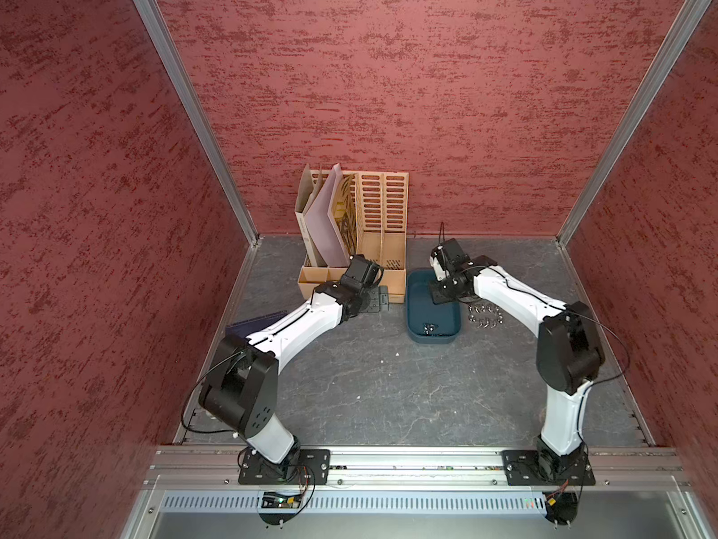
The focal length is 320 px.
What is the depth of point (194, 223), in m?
0.912
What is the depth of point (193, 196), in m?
0.905
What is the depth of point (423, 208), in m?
1.175
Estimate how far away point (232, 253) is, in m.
1.140
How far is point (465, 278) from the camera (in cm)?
69.1
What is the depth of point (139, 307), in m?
0.713
